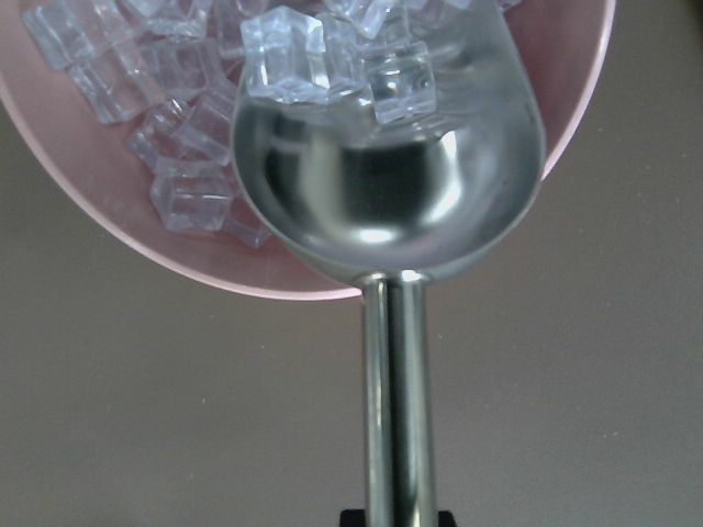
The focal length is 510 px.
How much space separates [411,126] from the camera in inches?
5.68

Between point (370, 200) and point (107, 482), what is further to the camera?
point (107, 482)

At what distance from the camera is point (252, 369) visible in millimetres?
258

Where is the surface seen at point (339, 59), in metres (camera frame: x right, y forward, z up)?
(-0.004, 0.157, 0.062)

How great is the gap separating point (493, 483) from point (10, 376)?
0.829ft

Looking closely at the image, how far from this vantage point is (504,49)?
165mm

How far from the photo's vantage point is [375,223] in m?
0.137

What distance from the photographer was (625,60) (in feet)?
0.835

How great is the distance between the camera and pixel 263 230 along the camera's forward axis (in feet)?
0.686

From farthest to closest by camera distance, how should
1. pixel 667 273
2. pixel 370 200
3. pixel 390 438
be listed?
pixel 667 273 → pixel 370 200 → pixel 390 438

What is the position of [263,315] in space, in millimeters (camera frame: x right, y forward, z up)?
(-46, 258, -27)

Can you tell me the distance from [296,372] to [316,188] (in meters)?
0.140

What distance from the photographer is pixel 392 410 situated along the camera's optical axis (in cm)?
11.2

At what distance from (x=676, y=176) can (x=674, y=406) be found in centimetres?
11.6

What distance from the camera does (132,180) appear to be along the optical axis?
0.204 meters

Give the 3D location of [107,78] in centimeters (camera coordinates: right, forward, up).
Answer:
(-10.0, 20.6, 7.4)

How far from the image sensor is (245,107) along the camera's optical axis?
0.513 ft

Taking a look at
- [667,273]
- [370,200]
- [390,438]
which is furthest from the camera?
[667,273]

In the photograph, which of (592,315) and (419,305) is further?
(592,315)

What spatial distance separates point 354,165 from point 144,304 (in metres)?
0.166

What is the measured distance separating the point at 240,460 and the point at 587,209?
0.216 meters

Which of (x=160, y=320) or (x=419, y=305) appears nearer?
(x=419, y=305)

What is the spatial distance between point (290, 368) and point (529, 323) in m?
0.123
